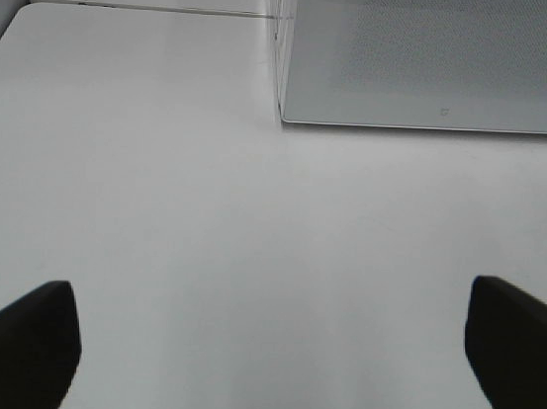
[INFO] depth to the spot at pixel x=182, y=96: 54.9 cm
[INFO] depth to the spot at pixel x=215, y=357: 35.8 cm
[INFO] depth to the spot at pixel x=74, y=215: 43.4 cm
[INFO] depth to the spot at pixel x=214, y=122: 52.4 cm
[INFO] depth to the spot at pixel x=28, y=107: 52.5 cm
